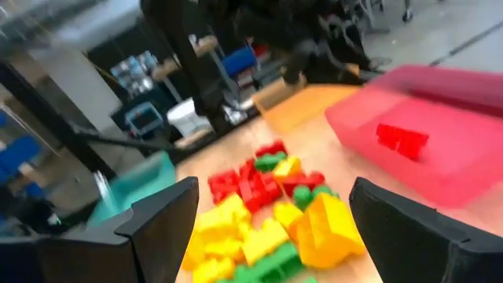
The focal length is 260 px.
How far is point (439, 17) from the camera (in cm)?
283.7
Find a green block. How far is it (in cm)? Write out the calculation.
Position in the image: (266, 162)
Edge pixels: (255, 168), (285, 154)
Apparent span = √((285 - 255)² + (168 - 154)²) = 33 px
Actual span ≈ 6.5 cm
Distance = focal length · actual span / apparent span = 260 · 6.5 / 33 = 51.2 cm
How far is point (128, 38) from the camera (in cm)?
408.5
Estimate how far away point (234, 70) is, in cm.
361.5
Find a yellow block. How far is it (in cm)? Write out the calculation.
Position in the image: (264, 240)
Edge pixels: (244, 253), (281, 226)
Apparent span = √((281 - 244)² + (253 - 226)²) = 46 px
Actual span ≈ 6.1 cm
Distance = focal length · actual span / apparent span = 260 · 6.1 / 46 = 34.5 cm
